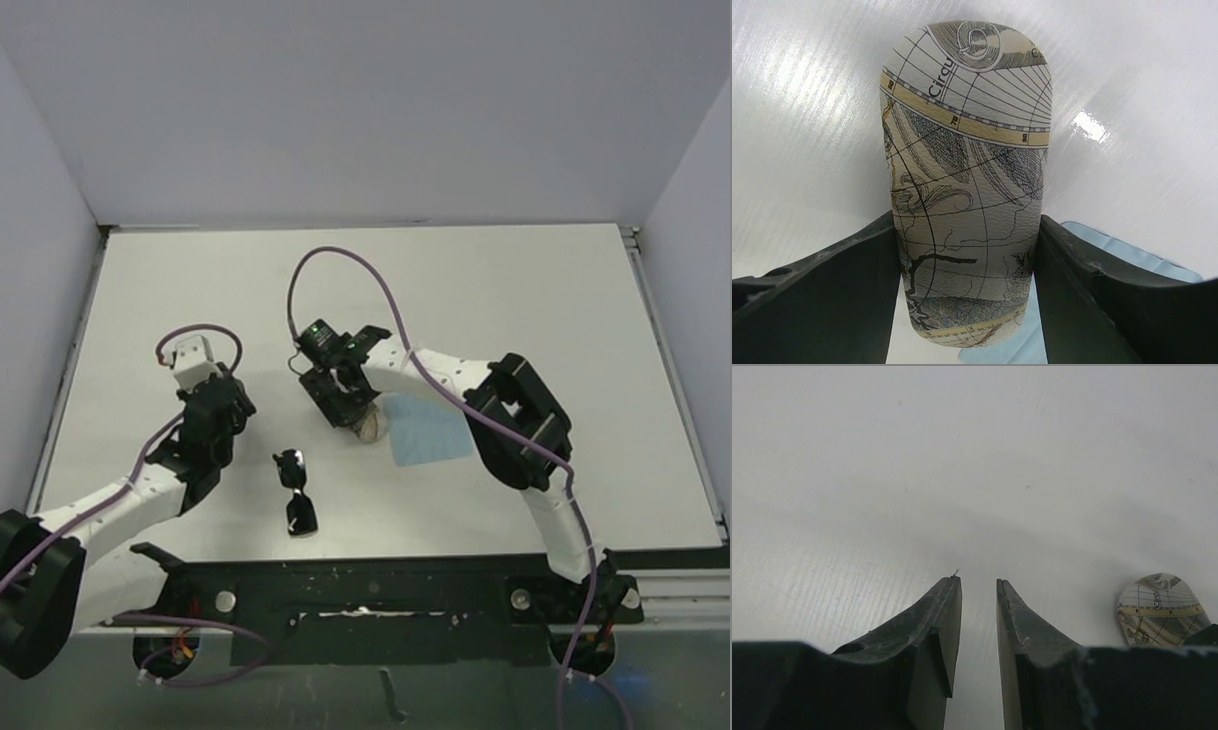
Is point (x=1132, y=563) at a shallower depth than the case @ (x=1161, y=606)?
No.
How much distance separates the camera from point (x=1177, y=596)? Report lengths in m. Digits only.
0.243
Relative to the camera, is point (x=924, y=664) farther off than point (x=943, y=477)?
No.
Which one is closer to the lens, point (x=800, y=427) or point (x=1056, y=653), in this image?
point (x=1056, y=653)
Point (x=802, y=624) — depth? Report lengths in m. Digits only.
0.208
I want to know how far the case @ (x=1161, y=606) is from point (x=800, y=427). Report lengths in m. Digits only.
0.288
